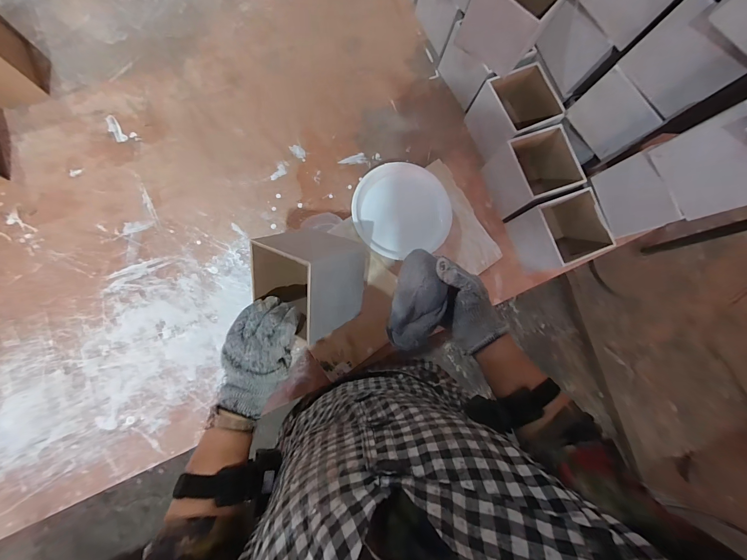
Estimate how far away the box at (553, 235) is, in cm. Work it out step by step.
Endpoints: (515, 251), (602, 214)
True size ≈ 17.2 cm
Apparent size = √((602 − 515)² + (251 − 214)²) = 95 px
Focal length ≈ 320 px
Depth = focal length × true size / apparent size = 320 × 17.2 / 95 = 57.9 cm
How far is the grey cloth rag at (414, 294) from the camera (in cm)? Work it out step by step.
Endpoints: (427, 252), (404, 351)
True size ≈ 13.4 cm
Apparent size = √((427 − 404)² + (351 − 252)²) = 102 px
Depth = focal length × true size / apparent size = 320 × 13.4 / 102 = 42.0 cm
